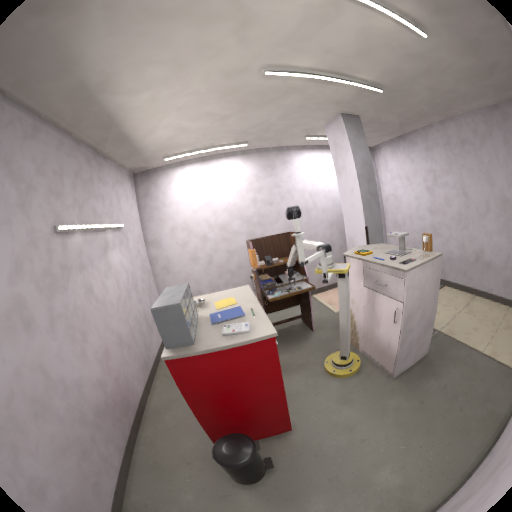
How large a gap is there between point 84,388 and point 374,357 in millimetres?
2373

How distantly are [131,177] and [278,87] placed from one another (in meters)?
2.434

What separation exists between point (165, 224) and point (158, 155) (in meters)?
1.037

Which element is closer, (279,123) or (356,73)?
(356,73)

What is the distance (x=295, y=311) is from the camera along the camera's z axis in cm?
308.4

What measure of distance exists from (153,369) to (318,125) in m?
3.698

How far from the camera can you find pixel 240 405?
100.4 centimetres

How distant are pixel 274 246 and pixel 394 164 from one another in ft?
9.346

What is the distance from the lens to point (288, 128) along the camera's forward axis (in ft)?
7.667

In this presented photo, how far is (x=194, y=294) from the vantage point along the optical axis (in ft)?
10.295

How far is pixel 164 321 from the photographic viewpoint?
35.92 inches

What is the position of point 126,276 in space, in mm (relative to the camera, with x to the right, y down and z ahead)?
(-1475, 234, 2044)

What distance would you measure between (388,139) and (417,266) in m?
3.110

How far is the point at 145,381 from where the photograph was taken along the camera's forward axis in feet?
5.605

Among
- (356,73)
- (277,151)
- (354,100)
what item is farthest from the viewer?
(277,151)

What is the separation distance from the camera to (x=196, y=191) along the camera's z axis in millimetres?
2922

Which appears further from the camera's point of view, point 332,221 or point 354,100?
point 332,221

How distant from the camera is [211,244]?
3082 mm

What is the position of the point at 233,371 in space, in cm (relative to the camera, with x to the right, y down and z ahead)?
(-11.6, 59.7, 95.7)

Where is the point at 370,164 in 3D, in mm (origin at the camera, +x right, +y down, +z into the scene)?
(1378, -1101, 2070)

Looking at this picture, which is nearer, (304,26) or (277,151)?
(304,26)

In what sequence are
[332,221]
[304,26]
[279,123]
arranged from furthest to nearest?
[332,221] → [279,123] → [304,26]

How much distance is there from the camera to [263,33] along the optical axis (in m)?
0.701
